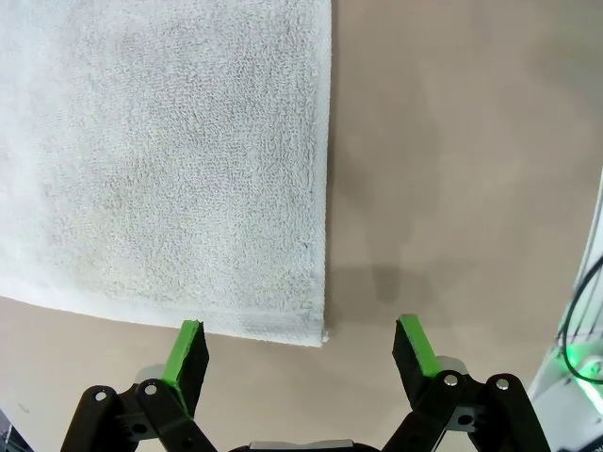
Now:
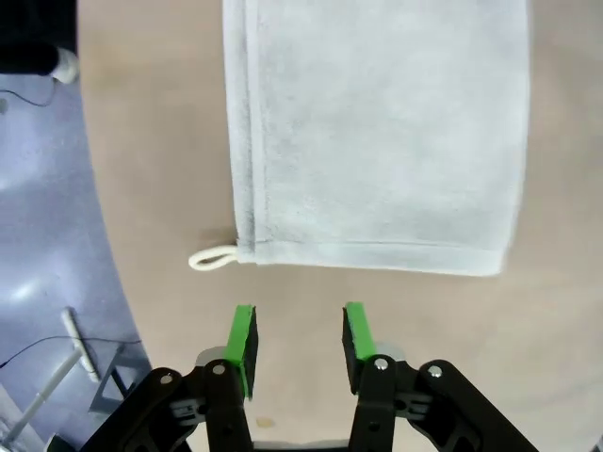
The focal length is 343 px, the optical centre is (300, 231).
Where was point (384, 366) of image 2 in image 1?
on the gripper
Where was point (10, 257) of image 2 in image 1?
out of view
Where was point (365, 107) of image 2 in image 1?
out of view
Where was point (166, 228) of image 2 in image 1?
out of view
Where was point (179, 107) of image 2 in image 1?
out of view
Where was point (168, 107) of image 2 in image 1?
out of view
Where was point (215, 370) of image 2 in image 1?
on the gripper
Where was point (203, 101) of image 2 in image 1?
out of view
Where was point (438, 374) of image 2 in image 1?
on the gripper
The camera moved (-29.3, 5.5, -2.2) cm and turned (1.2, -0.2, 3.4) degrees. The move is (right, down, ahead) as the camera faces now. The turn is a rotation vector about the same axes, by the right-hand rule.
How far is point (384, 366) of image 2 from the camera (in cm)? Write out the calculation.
Match in image 1: it moves with the camera, so can't triangulate
Depth by eye ≈ 10.5 cm
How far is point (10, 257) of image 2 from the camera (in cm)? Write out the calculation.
Match in image 1: out of view, so can't triangulate
Depth by eye ≈ 138.1 cm
